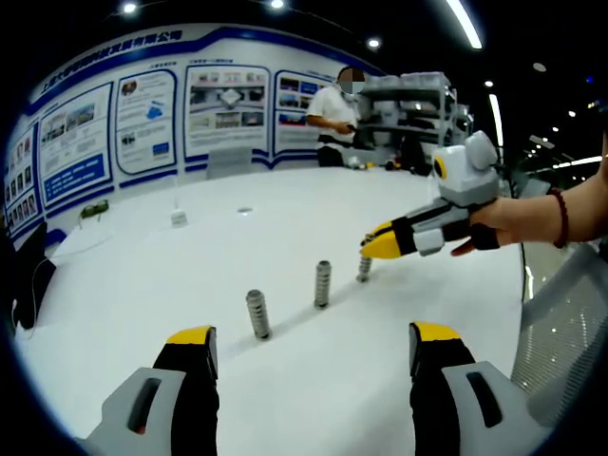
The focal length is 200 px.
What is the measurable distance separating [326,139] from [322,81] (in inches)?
54.12

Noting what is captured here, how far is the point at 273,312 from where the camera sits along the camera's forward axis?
0.21 metres

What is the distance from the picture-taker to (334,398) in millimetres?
119

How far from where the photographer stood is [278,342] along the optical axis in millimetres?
171

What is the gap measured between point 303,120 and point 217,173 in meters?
1.35

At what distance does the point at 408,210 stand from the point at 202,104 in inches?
82.49

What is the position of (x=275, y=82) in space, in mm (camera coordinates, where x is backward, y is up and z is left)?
(-1847, 1757, 388)

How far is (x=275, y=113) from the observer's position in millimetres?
2046

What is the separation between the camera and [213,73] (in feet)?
4.64

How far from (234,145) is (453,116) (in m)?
3.04

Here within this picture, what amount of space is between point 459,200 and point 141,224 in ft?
2.16

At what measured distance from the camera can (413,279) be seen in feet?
0.85

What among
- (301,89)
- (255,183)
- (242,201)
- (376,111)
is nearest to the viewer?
(242,201)

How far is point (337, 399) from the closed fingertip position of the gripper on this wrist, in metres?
0.08

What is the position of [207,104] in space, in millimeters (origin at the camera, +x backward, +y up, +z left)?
(-1562, 1307, 1039)

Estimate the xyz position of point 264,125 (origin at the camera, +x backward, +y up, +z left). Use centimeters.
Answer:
(-204.1, 122.7, 51.2)

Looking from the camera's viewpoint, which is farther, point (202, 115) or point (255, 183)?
point (202, 115)

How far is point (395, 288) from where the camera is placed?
24.4cm

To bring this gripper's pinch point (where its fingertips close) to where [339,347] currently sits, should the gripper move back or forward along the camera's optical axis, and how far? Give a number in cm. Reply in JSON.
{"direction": "forward", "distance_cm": 5.2}

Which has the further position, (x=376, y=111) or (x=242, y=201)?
(x=376, y=111)

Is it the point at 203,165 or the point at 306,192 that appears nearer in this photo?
the point at 306,192

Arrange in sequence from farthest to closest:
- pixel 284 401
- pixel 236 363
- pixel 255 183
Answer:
pixel 255 183
pixel 236 363
pixel 284 401

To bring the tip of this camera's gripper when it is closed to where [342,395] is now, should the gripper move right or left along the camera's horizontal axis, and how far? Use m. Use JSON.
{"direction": "right", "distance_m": 0.023}

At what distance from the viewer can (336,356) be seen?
158mm

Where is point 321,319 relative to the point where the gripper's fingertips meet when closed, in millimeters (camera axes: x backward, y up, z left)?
(-84, -34, -10)

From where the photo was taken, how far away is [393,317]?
19.8 cm

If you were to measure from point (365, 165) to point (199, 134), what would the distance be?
5.395ft
